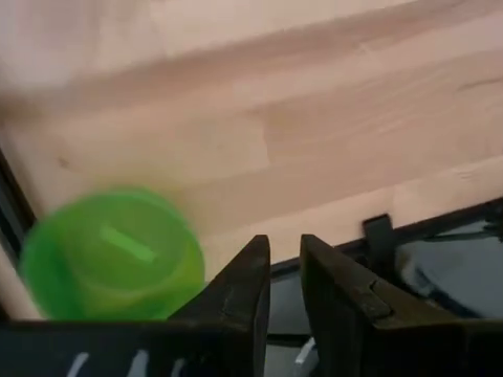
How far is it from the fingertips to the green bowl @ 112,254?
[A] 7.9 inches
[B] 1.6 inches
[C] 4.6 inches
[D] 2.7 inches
[A] 7.9 inches
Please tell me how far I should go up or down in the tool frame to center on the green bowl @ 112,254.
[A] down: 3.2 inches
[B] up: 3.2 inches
[A] down: 3.2 inches
